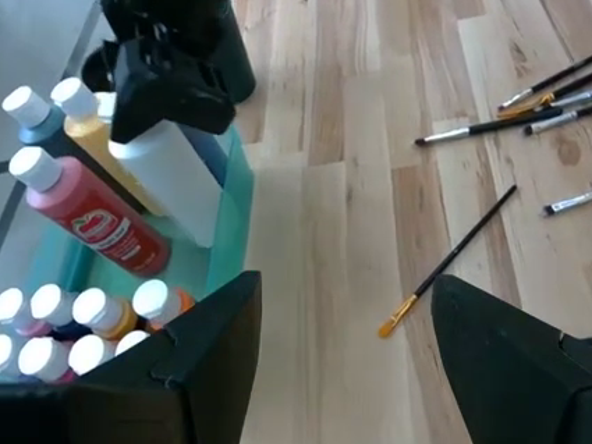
further back: pixel 489,210 or pixel 367,74 = pixel 367,74
range pixel 82,274 to pixel 548,255 (m) = 0.427
distance camera to pixel 284,228 (m) = 0.429
closest to lens, pixel 82,274 or pixel 396,433 = pixel 396,433
